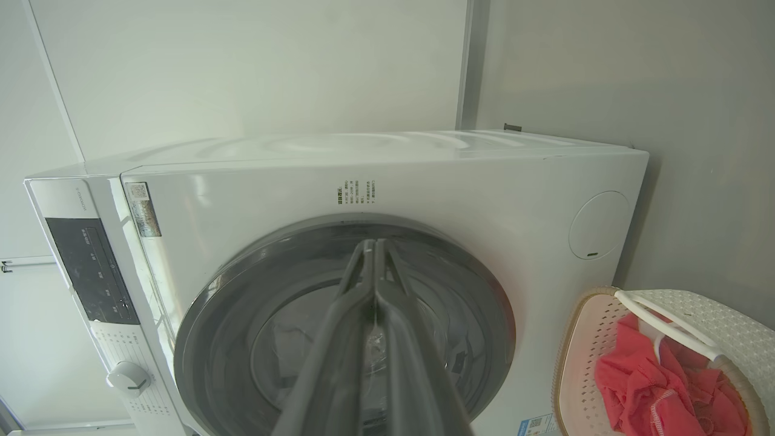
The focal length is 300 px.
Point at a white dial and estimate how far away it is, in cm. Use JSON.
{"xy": [128, 379], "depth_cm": 43.5}
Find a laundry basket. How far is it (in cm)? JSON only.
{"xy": [577, 398], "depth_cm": 48.2}
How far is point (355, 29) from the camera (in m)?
0.78
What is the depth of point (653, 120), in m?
0.43
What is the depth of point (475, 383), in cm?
48.3
